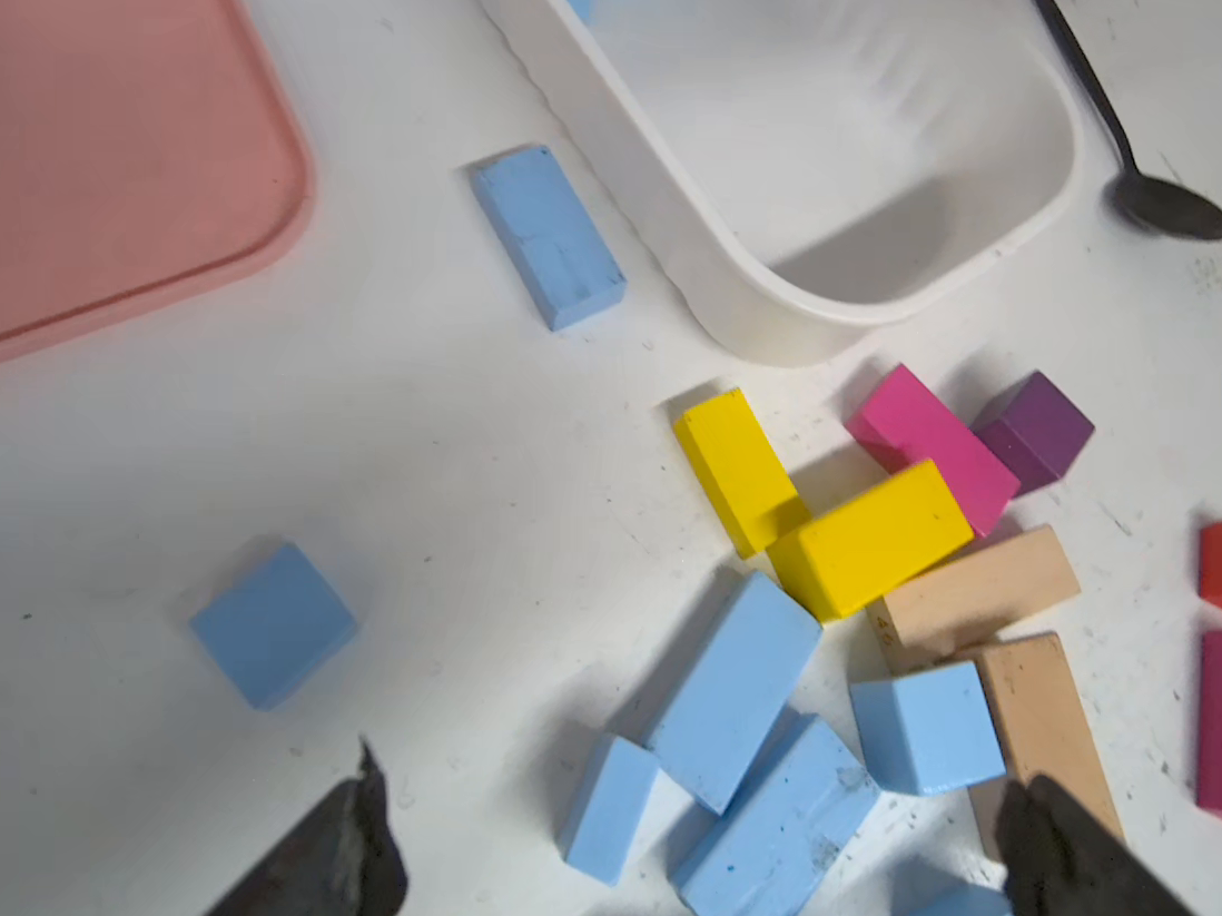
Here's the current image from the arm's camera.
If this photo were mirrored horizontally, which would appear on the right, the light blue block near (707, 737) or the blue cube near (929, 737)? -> the light blue block
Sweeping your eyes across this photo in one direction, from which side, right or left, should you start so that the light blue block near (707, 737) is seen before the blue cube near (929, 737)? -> left
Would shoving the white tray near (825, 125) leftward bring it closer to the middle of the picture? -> yes
